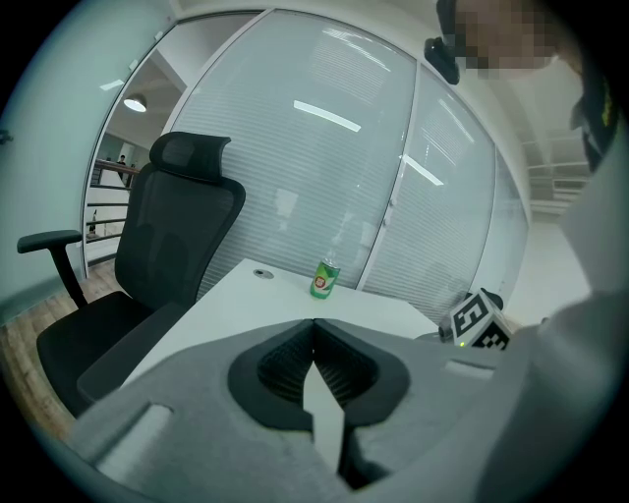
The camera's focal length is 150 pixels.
- Quick one: the surface at x=373, y=138 nearer the lens than the surface at x=240, y=186?
- No.
- What distance separates the surface at x=290, y=156 from the camera in cm? No need to be exact.
- 54 cm.
- Measure how much further back the surface at x=402, y=288 is relative to the surface at x=330, y=232. I need it in cm. No need to be exact.
- 11 cm.
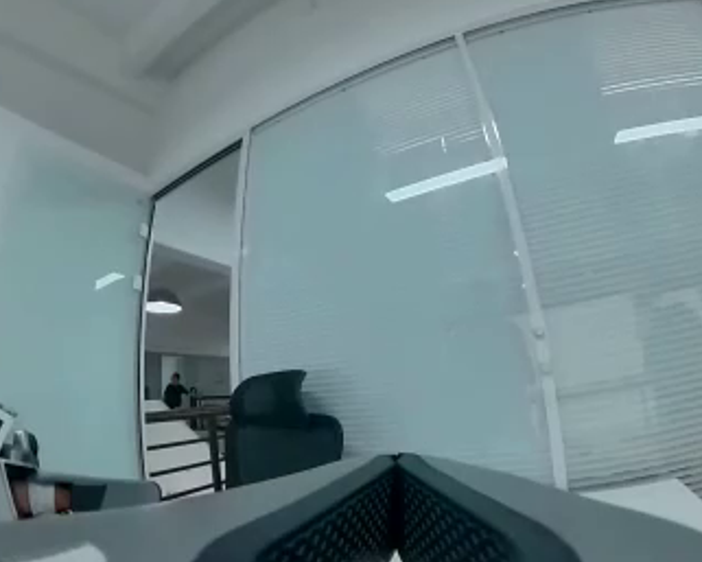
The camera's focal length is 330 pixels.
- Quick one: the surface at x=270, y=501 nearer the lens than the surface at x=442, y=246?
- Yes.
- What distance separates the surface at x=654, y=182 from the camera in cm? No need to be exact.
- 68 cm.
- Measure how much further back the surface at x=361, y=16 is relative to the surface at x=379, y=149. I need it in cm. No need to be exact.
- 30 cm.
